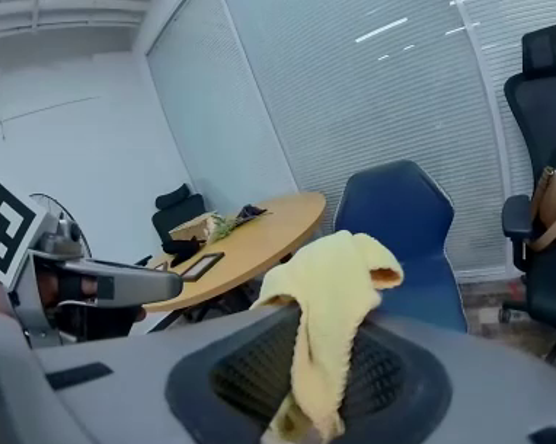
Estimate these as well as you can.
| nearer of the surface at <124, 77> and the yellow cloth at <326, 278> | the yellow cloth at <326, 278> |
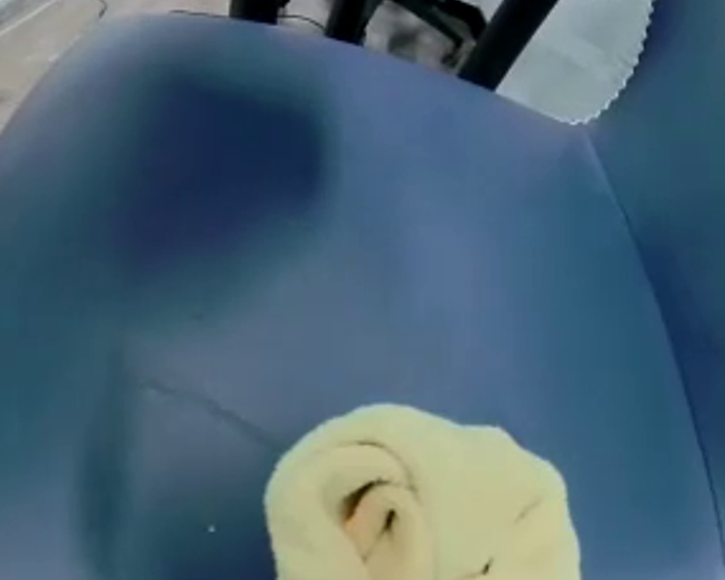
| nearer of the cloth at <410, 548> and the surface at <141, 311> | the cloth at <410, 548> |
